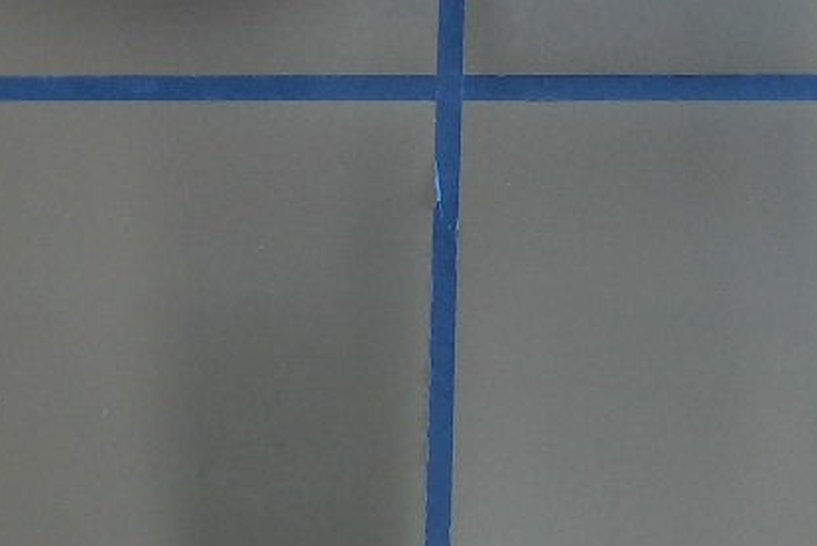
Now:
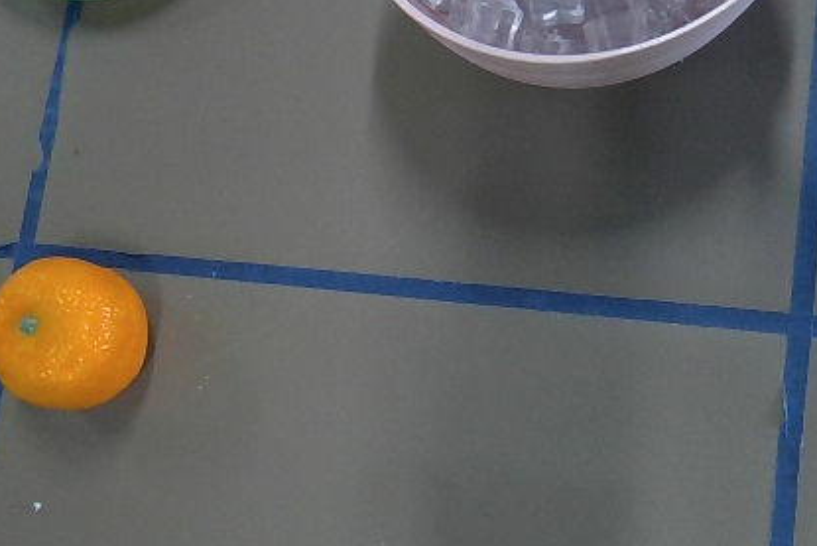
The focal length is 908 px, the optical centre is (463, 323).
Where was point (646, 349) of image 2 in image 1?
[277, 135]
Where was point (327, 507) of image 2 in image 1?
out of view
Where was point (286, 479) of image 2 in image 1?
out of view
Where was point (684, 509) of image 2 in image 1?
[333, 316]
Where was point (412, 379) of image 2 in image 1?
[5, 199]
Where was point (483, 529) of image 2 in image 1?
[106, 366]
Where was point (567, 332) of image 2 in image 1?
[185, 123]
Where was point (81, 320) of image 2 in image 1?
out of view
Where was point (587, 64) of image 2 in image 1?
out of view
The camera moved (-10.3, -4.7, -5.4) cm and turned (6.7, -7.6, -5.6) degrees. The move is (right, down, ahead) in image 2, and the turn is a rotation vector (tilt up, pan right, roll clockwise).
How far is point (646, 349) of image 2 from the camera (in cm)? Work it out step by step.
Match in image 1: (277, 135)
Lens distortion: small
With the camera's turn undone = (277, 135) rotated by (-6.7, 7.6, 5.6) degrees = (415, 235)
Shift in x = 415 − 646 = -231 px
Pixels from centre = 415 − 463 = -48 px
Depth = (focal length × move right − pixels from centre × move ahead) / shift = (908 × (-10.3) − (-48) × (-5.4)) / (-231) = (-9352.4 − 259.2) / (-231) = -9611.6 / (-231) = 41.6 cm
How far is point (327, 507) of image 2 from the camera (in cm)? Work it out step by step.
Match in image 1: out of view, so can't triangulate
Depth by eye ≈ 43.2 cm
